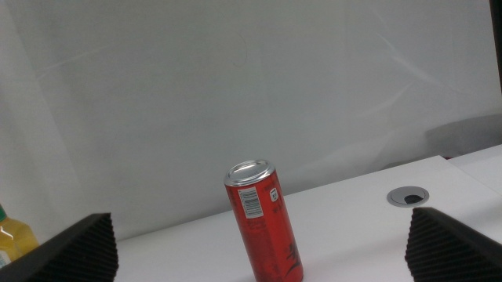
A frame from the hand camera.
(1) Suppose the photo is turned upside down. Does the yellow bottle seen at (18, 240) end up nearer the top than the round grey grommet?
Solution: yes
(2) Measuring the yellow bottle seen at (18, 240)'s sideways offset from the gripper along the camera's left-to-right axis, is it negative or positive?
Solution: negative
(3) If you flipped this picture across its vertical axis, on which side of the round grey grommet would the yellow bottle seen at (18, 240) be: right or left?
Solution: right
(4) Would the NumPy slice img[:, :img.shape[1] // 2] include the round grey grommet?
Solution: no
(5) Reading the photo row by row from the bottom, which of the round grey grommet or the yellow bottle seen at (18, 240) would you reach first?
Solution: the yellow bottle
